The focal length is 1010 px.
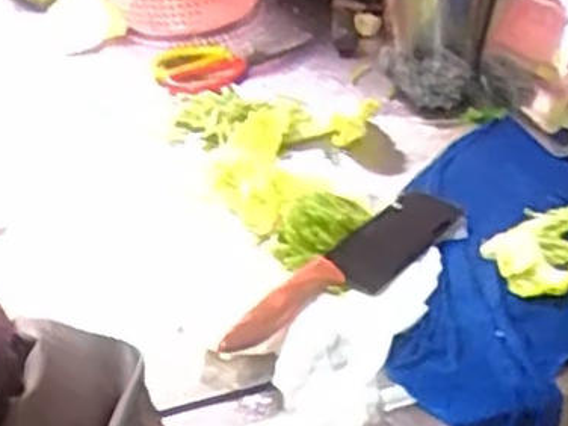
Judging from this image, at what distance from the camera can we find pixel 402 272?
831 mm

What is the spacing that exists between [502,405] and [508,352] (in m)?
0.05

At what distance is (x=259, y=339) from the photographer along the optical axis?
2.542 feet

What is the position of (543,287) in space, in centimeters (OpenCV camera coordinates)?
(21.3, 6.1, 81.9)

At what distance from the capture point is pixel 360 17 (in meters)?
1.37

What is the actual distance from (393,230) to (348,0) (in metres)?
0.60

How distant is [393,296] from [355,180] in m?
0.26

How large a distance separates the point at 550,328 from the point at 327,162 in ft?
1.18

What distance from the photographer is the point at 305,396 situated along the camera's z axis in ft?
2.50

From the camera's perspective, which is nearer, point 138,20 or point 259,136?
point 259,136

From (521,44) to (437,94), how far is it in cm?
41.9

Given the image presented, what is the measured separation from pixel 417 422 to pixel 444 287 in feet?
0.44

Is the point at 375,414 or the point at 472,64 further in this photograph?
the point at 472,64

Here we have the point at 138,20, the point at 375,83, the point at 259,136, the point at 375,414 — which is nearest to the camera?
the point at 375,414

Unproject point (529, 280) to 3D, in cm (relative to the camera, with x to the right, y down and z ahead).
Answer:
(20.4, 5.6, 82.8)

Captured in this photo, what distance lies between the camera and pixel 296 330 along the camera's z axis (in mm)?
795

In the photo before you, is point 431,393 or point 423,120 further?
point 423,120

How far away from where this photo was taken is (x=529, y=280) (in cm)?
82.8

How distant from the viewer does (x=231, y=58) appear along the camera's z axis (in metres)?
1.29

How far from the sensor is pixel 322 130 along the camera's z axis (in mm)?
1092

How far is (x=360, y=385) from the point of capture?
0.76 metres

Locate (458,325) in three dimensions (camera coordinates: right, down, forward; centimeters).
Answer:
(14.0, 9.0, 79.9)

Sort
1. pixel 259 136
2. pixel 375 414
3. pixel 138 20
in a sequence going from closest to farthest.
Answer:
pixel 375 414
pixel 259 136
pixel 138 20
